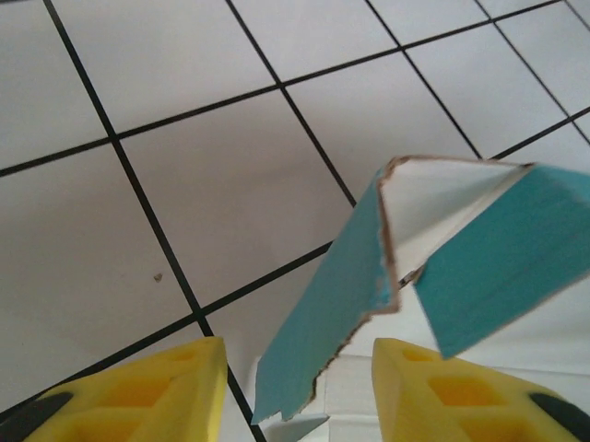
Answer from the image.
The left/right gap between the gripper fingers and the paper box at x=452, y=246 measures 0.033 m right.
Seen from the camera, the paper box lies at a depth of 0.080 m.
